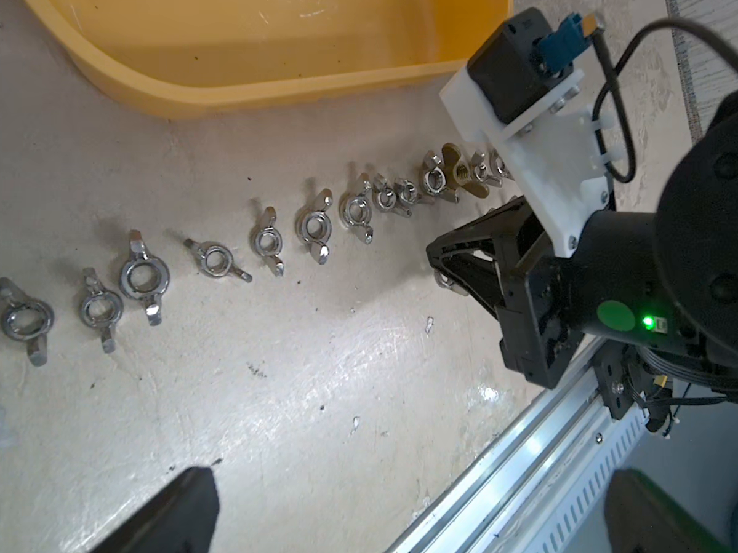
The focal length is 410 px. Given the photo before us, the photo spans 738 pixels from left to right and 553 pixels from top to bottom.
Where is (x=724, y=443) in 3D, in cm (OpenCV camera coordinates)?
(48.9, 21.5, 52.4)

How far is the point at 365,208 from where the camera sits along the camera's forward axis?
26.3cm

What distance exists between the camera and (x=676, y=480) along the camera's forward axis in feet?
1.49

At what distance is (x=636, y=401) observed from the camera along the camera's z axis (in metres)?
0.40

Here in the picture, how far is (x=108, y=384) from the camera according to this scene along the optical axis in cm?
20.4

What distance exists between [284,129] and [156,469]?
174 mm

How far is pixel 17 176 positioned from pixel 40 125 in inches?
0.90

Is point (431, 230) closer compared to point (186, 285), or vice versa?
point (186, 285)

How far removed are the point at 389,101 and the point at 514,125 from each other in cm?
13.9

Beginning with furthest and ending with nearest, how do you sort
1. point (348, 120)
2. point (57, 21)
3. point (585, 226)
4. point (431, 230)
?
1. point (431, 230)
2. point (348, 120)
3. point (585, 226)
4. point (57, 21)

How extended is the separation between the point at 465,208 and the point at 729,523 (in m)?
0.60

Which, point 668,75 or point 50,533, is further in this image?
point 668,75

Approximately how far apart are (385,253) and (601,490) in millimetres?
320

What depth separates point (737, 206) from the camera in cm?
9.8

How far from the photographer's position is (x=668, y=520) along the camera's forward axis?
0.07 meters

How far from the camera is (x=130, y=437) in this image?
208 mm

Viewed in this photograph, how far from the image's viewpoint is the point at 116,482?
20.5 centimetres

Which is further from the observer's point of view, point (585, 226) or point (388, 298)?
point (388, 298)

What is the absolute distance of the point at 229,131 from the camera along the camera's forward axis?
229 mm

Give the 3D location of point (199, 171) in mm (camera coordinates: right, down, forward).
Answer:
(-85, -51, 221)

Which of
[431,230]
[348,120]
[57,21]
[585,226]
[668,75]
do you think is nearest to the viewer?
[57,21]

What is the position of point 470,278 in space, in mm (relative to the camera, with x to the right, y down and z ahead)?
(63, 1, 248)

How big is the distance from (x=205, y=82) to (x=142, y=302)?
0.353 feet
